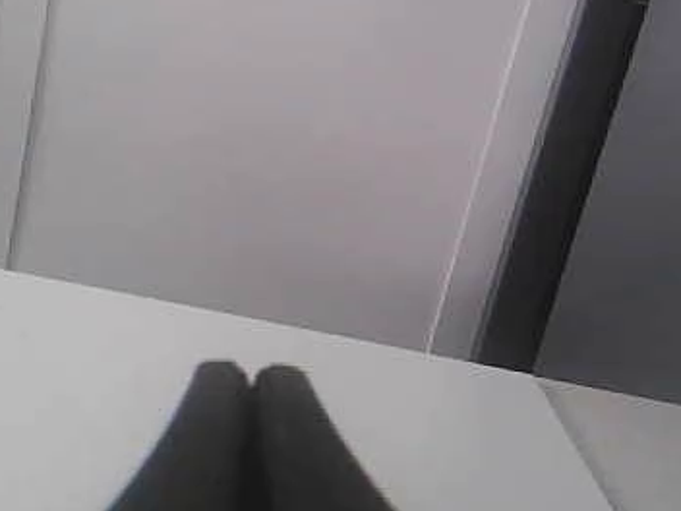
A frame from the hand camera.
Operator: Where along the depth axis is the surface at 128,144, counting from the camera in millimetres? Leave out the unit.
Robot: 1034
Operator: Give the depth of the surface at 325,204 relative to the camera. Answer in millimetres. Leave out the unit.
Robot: 1051
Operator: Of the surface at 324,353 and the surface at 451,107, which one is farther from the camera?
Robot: surface at 451,107
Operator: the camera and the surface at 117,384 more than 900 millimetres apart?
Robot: No.
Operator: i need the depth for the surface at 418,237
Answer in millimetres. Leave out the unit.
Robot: 1063
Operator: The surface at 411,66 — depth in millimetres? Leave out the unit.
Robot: 1006
